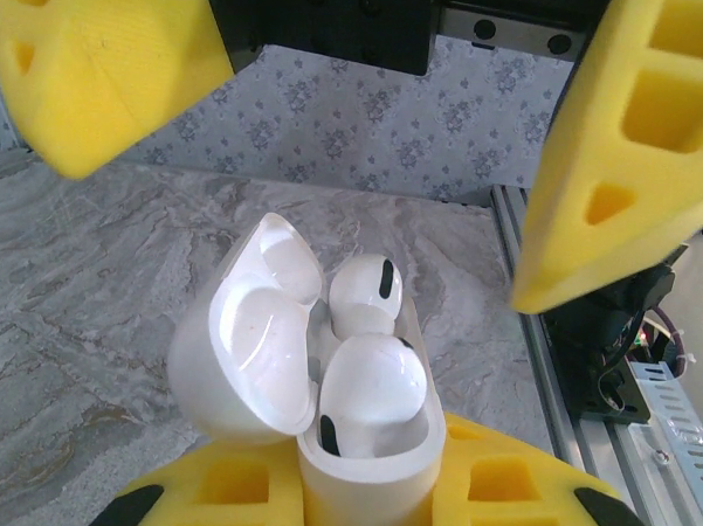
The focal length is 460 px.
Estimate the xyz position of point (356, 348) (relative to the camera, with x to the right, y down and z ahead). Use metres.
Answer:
(0.001, 0.013, 0.068)

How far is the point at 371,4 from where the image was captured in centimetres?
9.9

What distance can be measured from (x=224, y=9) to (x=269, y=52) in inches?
21.39

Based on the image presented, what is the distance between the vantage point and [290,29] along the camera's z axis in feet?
0.366

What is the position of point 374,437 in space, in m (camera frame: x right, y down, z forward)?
(0.003, 0.024, 0.063)

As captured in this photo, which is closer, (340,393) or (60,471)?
(340,393)

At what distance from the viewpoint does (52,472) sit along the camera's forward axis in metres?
0.314

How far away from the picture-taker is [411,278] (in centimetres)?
51.7

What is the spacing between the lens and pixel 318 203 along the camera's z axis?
61.7 centimetres

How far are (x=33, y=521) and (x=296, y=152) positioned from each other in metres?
0.524

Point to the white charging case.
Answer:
(367,484)

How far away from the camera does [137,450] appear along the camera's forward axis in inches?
13.03

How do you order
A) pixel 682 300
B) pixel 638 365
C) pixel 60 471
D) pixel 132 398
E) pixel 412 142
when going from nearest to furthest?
1. pixel 60 471
2. pixel 132 398
3. pixel 638 365
4. pixel 682 300
5. pixel 412 142

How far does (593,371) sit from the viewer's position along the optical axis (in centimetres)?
41.2

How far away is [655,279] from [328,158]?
17.98 inches

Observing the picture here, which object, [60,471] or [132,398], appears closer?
[60,471]

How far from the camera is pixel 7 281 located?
45.3 centimetres

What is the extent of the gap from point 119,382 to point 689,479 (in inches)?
18.15
